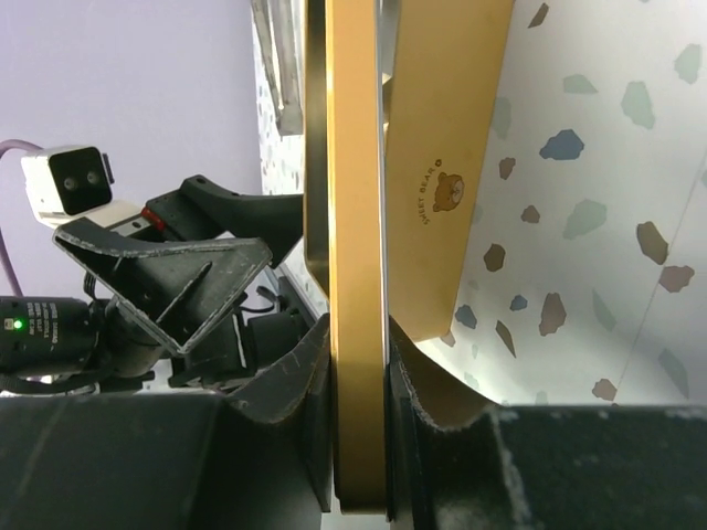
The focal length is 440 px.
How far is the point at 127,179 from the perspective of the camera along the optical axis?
25.09 inches

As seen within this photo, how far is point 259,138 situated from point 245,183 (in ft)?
0.250

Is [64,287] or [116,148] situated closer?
[116,148]

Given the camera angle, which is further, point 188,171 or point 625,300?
point 188,171

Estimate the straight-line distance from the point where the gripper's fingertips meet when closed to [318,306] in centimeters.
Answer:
34.0

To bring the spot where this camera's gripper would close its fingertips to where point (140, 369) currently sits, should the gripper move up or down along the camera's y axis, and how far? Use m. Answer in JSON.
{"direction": "down", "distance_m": 0.062}

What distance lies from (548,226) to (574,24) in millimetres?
72

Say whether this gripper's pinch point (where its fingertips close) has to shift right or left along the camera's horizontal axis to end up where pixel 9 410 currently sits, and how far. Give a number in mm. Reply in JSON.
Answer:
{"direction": "left", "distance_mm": 26}

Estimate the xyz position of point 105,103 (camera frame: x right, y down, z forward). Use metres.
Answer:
(-0.350, -0.230, 0.586)

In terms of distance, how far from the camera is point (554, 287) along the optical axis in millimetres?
174

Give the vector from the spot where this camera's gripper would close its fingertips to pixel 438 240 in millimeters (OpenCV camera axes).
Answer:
(38, -33, 62)

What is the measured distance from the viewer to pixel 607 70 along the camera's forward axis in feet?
0.459

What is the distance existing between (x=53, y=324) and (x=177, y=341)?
0.110 metres

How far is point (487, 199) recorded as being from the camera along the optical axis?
203 millimetres

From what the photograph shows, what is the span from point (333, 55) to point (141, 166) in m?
0.629

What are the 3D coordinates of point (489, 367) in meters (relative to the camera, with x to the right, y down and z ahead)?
(0.065, 0.049, 0.221)

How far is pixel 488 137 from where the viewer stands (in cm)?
19.5

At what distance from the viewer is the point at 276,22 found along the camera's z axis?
0.457 meters

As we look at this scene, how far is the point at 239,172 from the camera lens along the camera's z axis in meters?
0.702

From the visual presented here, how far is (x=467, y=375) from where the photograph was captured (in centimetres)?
24.0

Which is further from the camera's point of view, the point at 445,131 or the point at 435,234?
the point at 435,234

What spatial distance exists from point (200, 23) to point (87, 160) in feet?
1.323

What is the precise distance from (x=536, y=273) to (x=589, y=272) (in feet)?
0.085

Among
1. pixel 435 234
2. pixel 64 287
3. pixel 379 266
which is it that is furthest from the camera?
pixel 64 287

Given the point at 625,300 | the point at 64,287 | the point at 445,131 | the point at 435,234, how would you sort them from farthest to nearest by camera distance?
the point at 64,287, the point at 435,234, the point at 445,131, the point at 625,300

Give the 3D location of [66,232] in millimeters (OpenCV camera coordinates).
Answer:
(-165, -22, 240)

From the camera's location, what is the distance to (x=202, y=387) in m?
0.466
